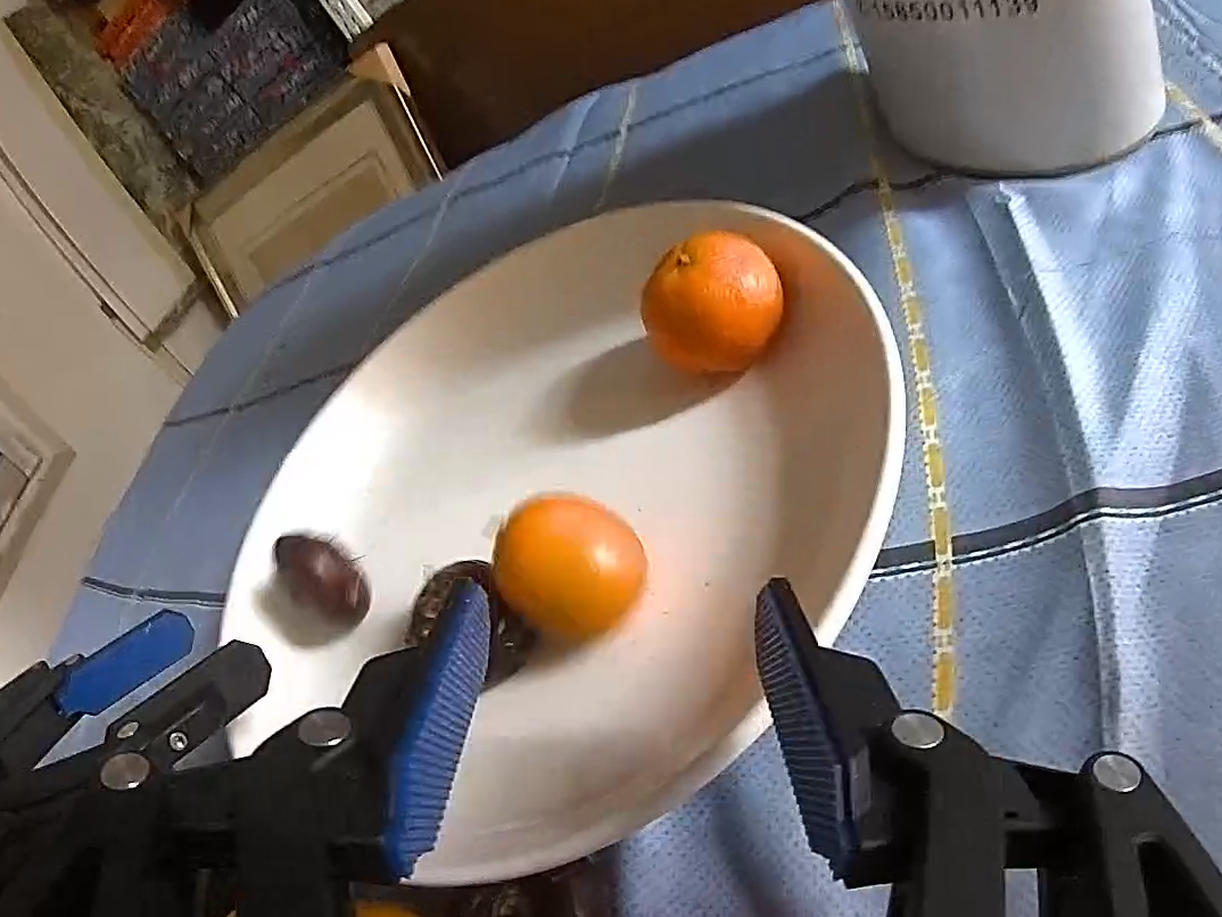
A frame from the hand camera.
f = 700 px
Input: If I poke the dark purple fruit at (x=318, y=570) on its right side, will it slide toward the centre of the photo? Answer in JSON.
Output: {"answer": "no"}
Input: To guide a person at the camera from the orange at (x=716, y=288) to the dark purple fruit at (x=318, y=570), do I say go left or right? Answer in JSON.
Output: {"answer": "left"}
